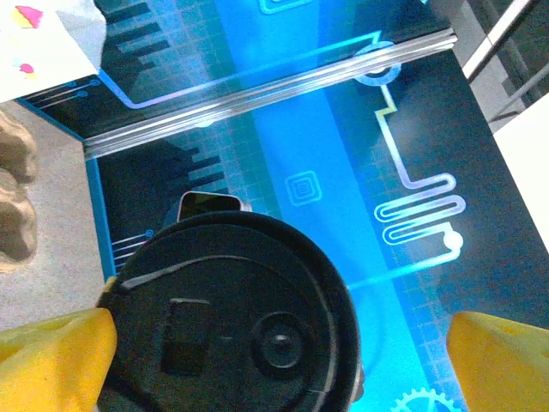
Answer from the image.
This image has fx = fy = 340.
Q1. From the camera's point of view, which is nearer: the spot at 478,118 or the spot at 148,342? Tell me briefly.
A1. Looks like the spot at 148,342.

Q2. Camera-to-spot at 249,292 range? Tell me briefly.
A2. Approximately 4.0 inches.

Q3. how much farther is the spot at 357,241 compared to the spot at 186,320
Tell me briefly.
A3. Around 25.8 inches deeper.

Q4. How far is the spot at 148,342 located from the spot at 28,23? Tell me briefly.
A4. 12.7 inches

